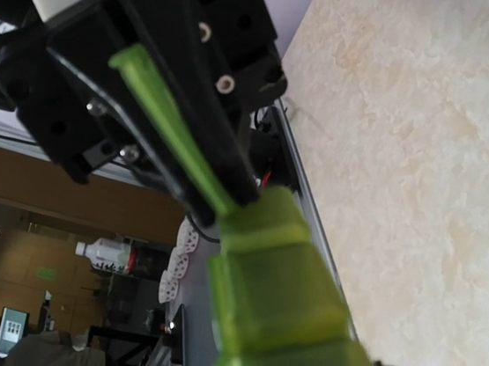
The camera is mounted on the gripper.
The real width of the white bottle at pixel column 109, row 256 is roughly 7.1 centimeters.
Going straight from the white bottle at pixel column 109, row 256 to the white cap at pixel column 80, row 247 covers 7.1 centimeters.
